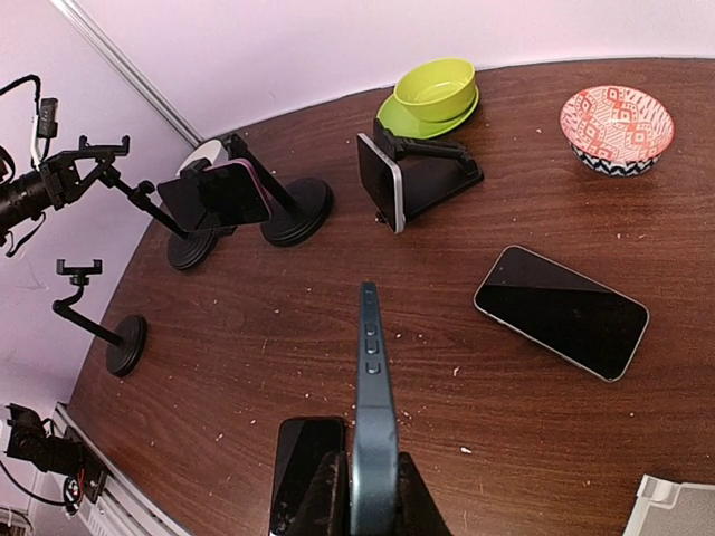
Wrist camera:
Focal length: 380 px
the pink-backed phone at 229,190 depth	35 cm
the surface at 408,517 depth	6 cm
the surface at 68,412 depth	56 cm
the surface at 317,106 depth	66 cm
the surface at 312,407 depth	35 cm
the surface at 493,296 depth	32 cm
